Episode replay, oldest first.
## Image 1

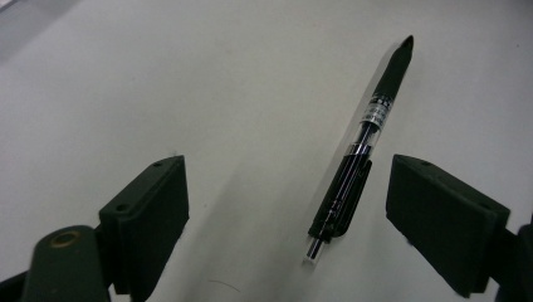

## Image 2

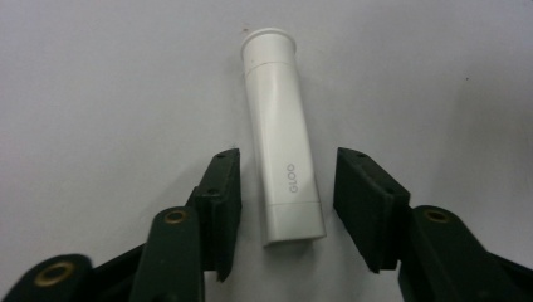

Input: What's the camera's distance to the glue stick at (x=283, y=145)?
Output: Approximately 0.101m.
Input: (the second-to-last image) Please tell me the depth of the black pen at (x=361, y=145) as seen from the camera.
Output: The depth is 0.139m.
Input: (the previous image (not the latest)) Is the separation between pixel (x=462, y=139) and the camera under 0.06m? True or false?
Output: False.
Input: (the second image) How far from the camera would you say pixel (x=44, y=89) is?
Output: 0.126m from the camera.
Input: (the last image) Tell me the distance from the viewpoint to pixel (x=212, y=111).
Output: 0.131m, roughly.
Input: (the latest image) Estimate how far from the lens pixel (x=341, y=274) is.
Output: Pixel (x=341, y=274) sits about 0.105m away.
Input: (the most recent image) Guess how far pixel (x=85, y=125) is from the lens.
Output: It's about 0.120m away.
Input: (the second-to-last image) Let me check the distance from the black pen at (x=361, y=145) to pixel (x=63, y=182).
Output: Best guess: 0.146m.
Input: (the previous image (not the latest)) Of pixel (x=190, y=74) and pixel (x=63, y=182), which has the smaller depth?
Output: Going with pixel (x=63, y=182).
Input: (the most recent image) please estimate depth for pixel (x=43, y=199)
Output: 0.104m or so.
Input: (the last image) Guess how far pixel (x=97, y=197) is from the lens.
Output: Roughly 0.107m.
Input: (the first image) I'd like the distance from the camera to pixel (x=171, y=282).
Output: Looks like 0.116m.
